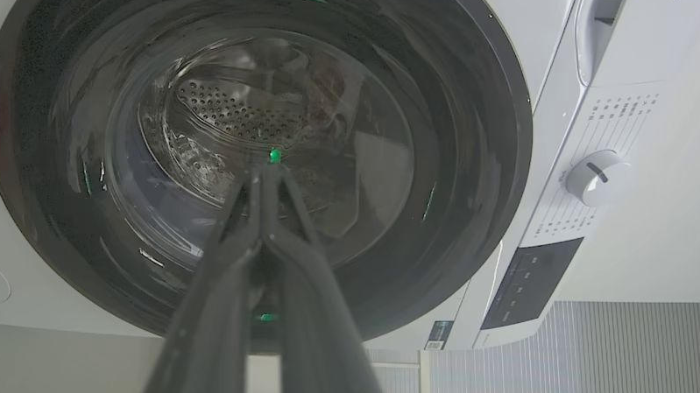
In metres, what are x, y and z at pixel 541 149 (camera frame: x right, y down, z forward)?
(0.190, -0.049, 0.467)

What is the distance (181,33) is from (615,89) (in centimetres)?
39.9

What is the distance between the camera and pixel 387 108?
40.0 centimetres

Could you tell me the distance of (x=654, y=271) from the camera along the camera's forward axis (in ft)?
2.435

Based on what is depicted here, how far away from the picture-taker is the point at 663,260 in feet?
2.392

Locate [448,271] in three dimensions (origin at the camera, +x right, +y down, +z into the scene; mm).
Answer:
(100, 77, 485)

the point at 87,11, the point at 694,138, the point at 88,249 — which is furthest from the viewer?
the point at 694,138

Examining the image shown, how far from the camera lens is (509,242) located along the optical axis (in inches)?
21.79

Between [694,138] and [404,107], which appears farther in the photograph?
[694,138]

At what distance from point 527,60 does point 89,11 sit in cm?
36.7

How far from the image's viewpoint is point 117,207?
17.17 inches

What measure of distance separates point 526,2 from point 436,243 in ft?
0.783

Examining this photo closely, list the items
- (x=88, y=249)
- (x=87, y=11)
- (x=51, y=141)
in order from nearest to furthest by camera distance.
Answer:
1. (x=87, y=11)
2. (x=51, y=141)
3. (x=88, y=249)

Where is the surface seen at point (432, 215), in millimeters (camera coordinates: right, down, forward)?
(80, 18, 453)

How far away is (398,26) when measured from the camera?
335 millimetres

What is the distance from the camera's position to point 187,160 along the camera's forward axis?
0.473 m

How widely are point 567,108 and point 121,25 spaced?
16.05 inches

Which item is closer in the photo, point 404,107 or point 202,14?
point 202,14

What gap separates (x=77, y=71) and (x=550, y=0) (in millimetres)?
395

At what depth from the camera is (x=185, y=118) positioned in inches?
17.07

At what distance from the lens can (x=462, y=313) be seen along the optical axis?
0.633m

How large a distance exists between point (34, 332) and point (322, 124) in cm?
76.0

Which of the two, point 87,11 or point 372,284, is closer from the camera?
point 87,11
